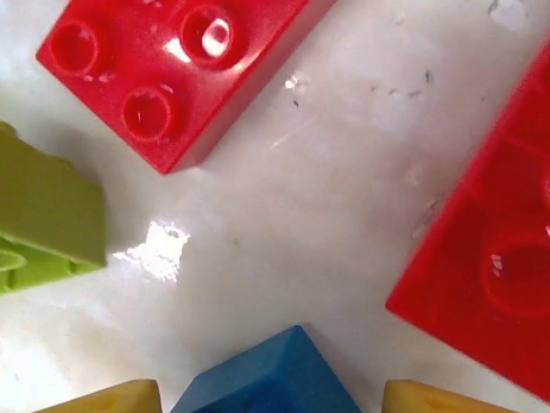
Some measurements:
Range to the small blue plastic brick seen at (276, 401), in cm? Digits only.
8.4

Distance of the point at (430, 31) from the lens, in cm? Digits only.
8.9

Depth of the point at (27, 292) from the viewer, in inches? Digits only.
4.5

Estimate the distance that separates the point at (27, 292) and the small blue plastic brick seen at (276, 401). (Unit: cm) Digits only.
6.9

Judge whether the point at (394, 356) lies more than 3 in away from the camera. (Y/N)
Y

